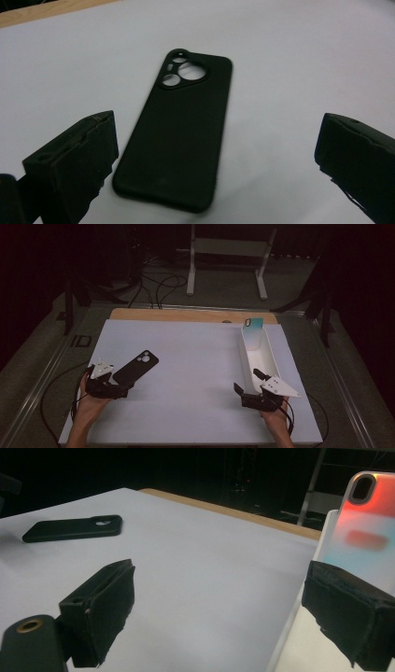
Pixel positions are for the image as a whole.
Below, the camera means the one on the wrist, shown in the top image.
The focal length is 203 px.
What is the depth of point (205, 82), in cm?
20.8
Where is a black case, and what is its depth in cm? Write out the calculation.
Position in the image: (180, 126)
Edges: (139, 118), (221, 138)
Span in the image = sqrt((221 - 139)^2 + (138 - 118)^2) = 84 px
True span: about 7.5 cm
Depth = focal length * true span / span in the image = 203 * 7.5 / 84 = 18.1 cm
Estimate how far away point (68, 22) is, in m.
0.287
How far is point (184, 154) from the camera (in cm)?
16.1
